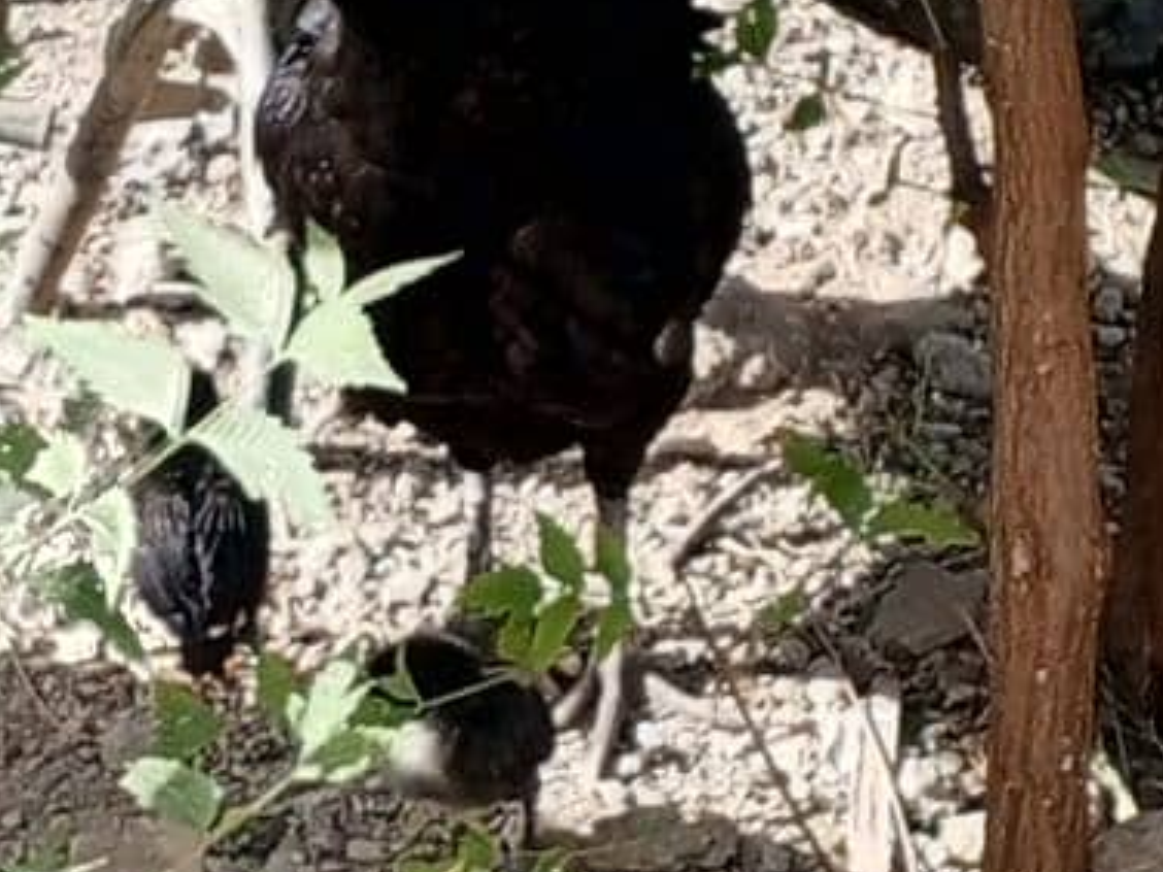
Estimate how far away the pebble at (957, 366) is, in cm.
270.7
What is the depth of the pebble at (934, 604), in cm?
247.1
